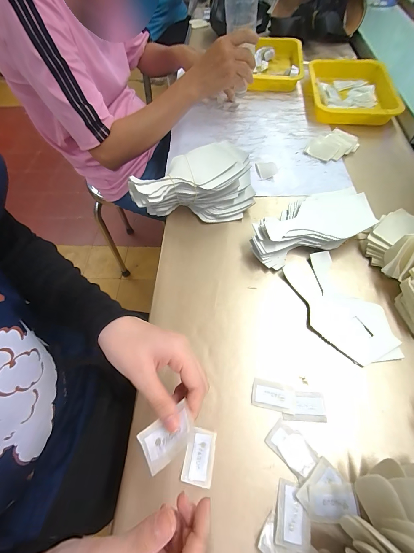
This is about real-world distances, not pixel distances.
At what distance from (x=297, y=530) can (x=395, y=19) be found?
1.330m

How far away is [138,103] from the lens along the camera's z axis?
2.288ft

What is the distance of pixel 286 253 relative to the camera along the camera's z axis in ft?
1.404

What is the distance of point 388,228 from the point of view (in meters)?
0.425

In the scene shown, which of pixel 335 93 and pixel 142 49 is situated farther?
pixel 142 49

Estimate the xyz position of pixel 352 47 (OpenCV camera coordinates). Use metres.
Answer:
(0.412, -0.649, 0.707)

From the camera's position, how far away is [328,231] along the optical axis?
1.316 ft

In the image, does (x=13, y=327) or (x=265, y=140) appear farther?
(x=265, y=140)

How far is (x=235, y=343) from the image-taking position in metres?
0.369

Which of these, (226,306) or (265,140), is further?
(265,140)

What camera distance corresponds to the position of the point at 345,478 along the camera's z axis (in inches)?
11.39

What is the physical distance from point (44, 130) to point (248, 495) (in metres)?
0.841

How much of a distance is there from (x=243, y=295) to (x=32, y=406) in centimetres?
29.8

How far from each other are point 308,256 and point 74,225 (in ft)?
4.631

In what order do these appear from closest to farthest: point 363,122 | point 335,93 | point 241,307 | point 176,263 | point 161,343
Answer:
point 161,343
point 241,307
point 176,263
point 363,122
point 335,93

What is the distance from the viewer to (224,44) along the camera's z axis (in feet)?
1.508

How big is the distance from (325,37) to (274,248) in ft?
2.444

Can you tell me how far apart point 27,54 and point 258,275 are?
1.865ft

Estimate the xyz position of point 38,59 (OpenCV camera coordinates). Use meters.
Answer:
(-0.298, -0.385, 0.443)

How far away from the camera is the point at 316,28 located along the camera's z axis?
27.09 inches

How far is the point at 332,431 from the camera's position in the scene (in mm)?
310

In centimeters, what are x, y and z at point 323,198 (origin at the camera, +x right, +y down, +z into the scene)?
(20.3, -13.6, 43.8)

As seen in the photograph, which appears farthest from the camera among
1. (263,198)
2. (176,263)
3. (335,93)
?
(335,93)
